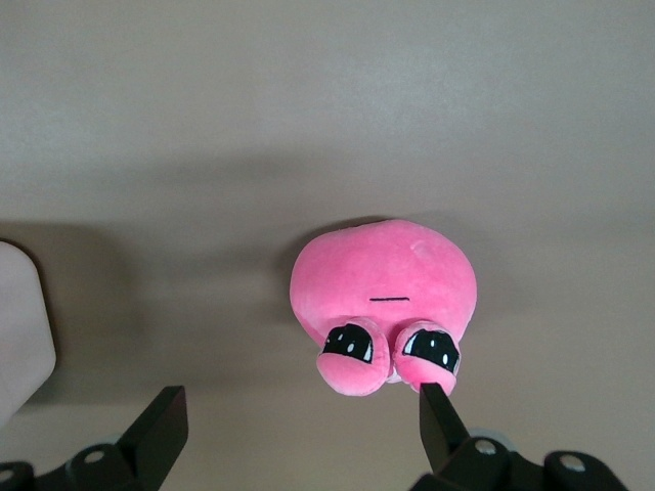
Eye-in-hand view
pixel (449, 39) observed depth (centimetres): 40.4
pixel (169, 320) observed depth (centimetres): 50.1
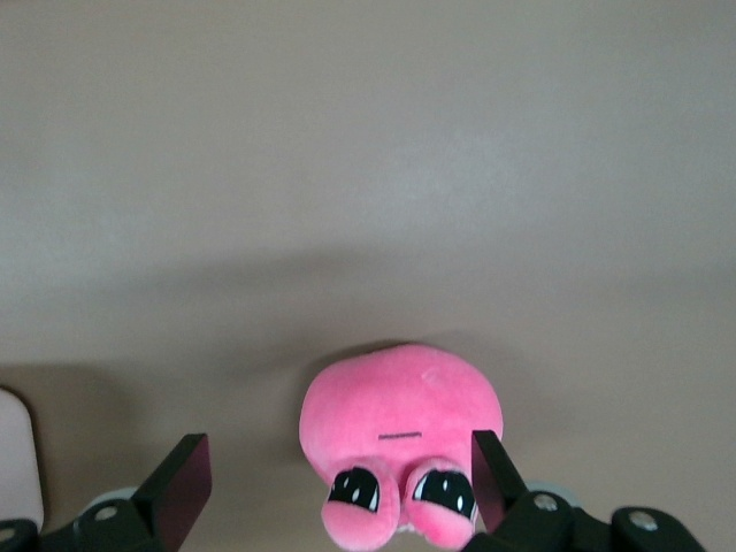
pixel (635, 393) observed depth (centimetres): 48.9
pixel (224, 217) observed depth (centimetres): 47.3
